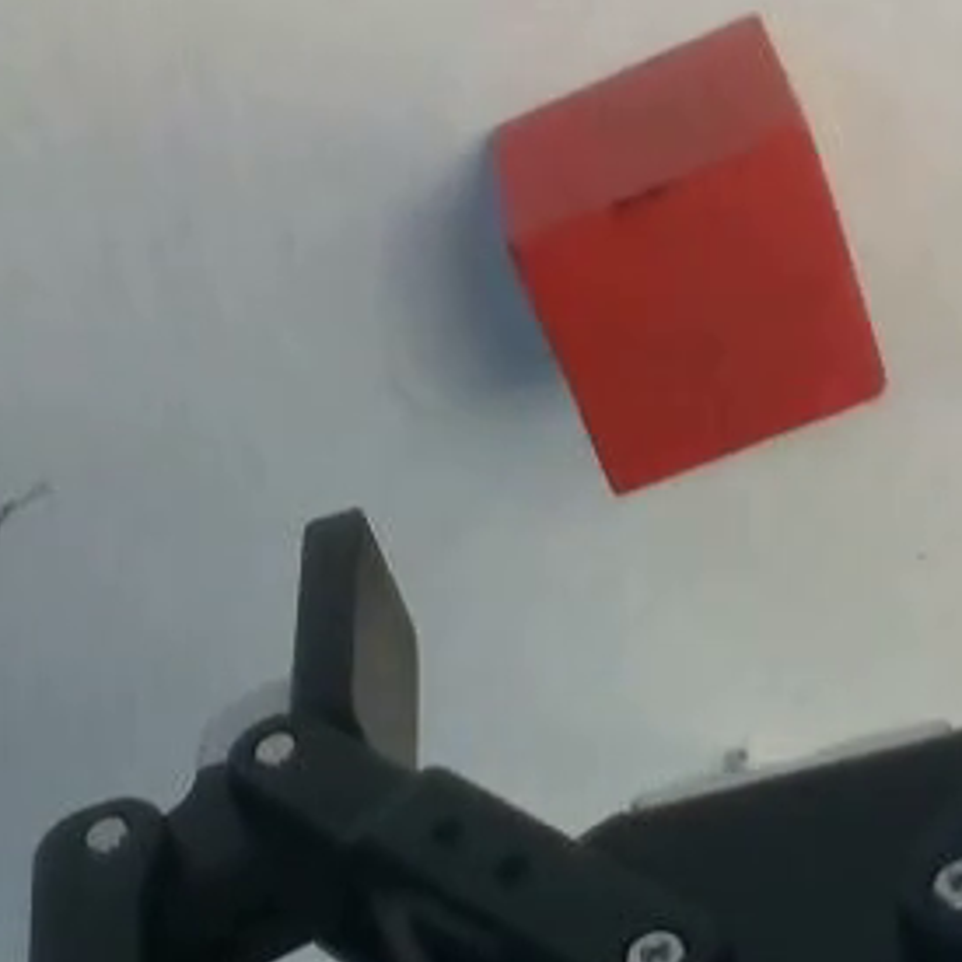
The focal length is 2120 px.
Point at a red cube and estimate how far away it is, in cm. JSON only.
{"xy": [687, 253], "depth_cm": 33.0}
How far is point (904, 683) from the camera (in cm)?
44.1
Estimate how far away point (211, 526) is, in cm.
41.5
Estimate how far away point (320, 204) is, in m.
0.378
